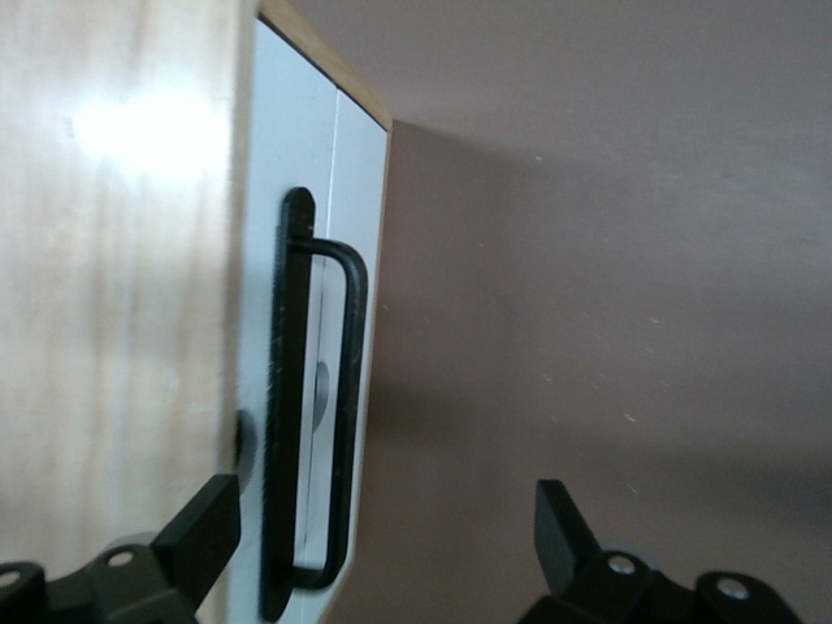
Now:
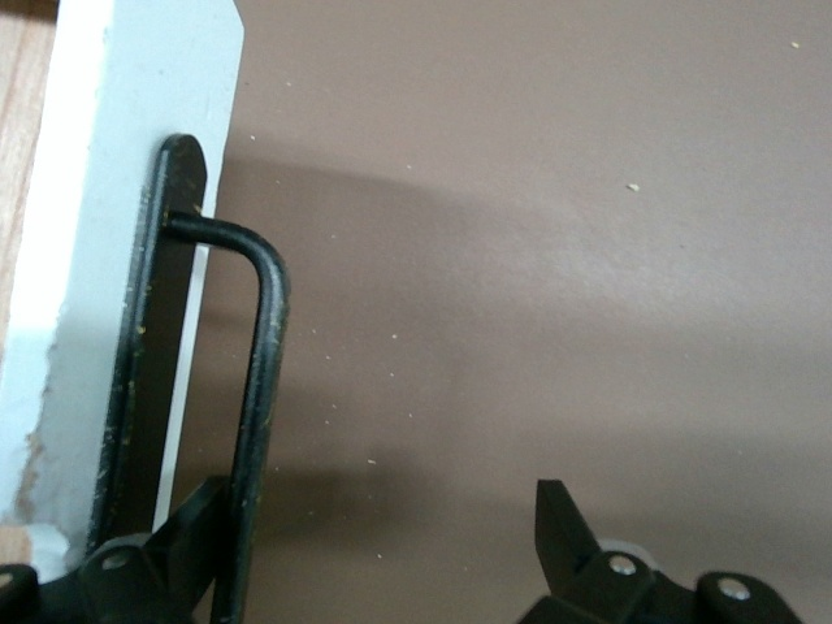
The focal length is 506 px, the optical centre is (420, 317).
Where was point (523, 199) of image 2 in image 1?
[782, 201]
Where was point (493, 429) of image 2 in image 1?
[738, 398]
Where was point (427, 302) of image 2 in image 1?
[684, 293]
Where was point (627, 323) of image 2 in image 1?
out of view
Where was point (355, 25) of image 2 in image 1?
[629, 51]
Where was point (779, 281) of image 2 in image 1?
out of view
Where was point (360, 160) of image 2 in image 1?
[631, 173]
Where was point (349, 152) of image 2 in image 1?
[620, 167]
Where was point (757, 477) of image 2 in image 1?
out of view
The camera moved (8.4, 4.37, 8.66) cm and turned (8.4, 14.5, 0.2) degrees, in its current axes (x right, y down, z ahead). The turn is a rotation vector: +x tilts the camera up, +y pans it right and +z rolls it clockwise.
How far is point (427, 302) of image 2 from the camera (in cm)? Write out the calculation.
In image 1: (684, 293)
Lens distortion: small
With the camera's turn undone = (684, 293) rotated by (-8.4, -14.5, -0.2) degrees = (538, 366)
Parallax in x = 538 - 427 = 111 px
Pixels from centre = 538 - 420 = 118 px
Depth = (focal length * move right - pixels from centre * move ahead) / parallax = (506 * 8.4 - 118 * 8.66) / 111 = (4250.4 - 1021.88) / 111 = 3228.52 / 111 = 29.1 cm
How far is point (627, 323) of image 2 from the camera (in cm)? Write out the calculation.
In image 1: out of view, so can't triangulate
Depth by eye ~ 28.9 cm
